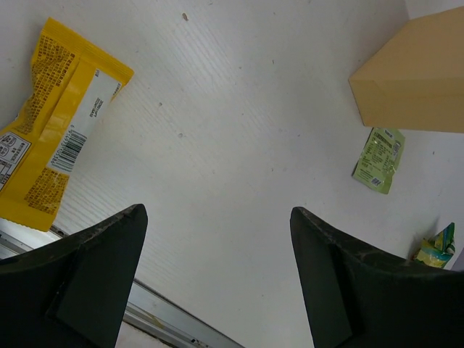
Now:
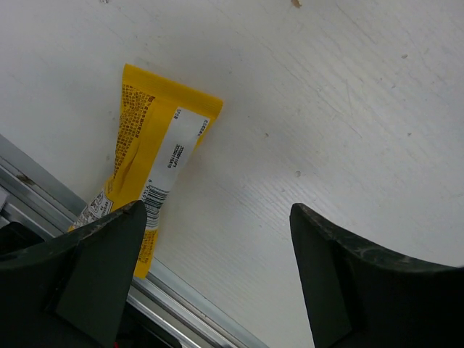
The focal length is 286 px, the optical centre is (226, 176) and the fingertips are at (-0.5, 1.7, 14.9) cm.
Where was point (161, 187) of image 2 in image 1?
[82, 132]
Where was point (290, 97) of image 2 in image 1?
[178, 79]
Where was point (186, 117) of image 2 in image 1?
[104, 78]
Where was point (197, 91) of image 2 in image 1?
[114, 59]
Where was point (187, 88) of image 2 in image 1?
[105, 54]
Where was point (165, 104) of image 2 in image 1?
[85, 63]
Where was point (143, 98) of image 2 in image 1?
[66, 53]
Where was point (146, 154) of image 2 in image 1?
[70, 102]
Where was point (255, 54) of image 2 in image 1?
[156, 43]
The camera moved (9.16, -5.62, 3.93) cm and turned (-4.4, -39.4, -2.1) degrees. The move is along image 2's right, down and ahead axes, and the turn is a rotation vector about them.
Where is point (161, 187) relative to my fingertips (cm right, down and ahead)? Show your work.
Match in image 1: (82, 132)
Lens distortion: small
Without the rotation = (82, 132) rotated by (4.4, 39.4, 2.1) degrees = (292, 112)
Shift in x = 292 − 161 = 131 px
Pixels from centre = 292 − 226 = 66 px
Depth = (focal length × move right − pixels from centre × move ahead) ÷ shift = (286 × 9.16 − 66 × 3.93) ÷ 131 = (2619.76 − 259.38) ÷ 131 = 2360.38 ÷ 131 = 18.0 cm
Right of the camera = (x − centre x) × depth ÷ focal length = (161 − 226) × 18.0 ÷ 286 = -4.1 cm
Down from the camera = (y − centre y) × depth ÷ focal length = (187 − 176) × 18.0 ÷ 286 = 0.7 cm
Offset = (right, down, depth) − fingertips = (-4.1, 0.7, 18.0) − (-0.5, 1.7, 14.9) = (-3.6, -1.0, 3.1) cm
If I closed now, would that point be between the fingertips? no
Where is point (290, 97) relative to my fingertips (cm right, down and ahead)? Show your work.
Match in image 1: (178, 79)
Lens distortion: small
Without the rotation = (178, 79) rotated by (4.4, 39.4, 2.1) degrees = (397, 39)
Shift in x = 397 − 290 = 107 px
Pixels from centre = 397 − 226 = 171 px
Depth = (focal length × move right − pixels from centre × move ahead) ÷ shift = (286 × 9.16 − 171 × 3.93) ÷ 107 = (2619.76 − 672.03) ÷ 107 = 1947.73 ÷ 107 = 18.2 cm
Right of the camera = (x − centre x) × depth ÷ focal length = (290 − 226) × 18.2 ÷ 286 = 4.1 cm
Down from the camera = (y − centre y) × depth ÷ focal length = (97 − 176) × 18.2 ÷ 286 = -5.0 cm
Offset = (right, down, depth) − fingertips = (4.1, -5.0, 18.2) − (-0.5, 1.7, 14.9) = (4.6, -6.7, 3.3) cm
If I closed now, would that point be between the fingertips? no
